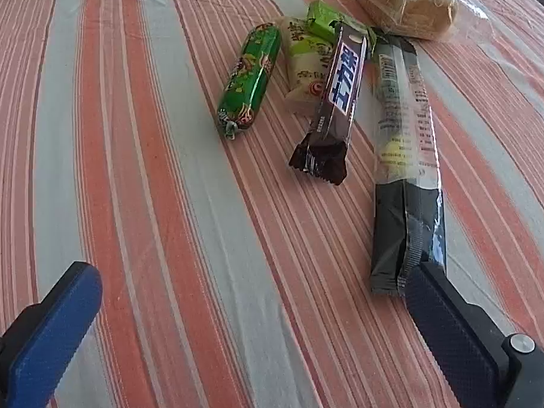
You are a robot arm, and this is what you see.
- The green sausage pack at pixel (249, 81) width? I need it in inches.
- 0.8 in
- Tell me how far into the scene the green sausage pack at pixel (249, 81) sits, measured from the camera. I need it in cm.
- 20.0 cm
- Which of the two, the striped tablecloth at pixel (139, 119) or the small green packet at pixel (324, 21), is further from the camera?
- the small green packet
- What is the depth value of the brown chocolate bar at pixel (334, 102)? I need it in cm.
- 18.9 cm
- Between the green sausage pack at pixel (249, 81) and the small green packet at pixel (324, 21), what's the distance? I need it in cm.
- 9.3 cm
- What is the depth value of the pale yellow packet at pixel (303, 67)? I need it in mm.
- 221 mm
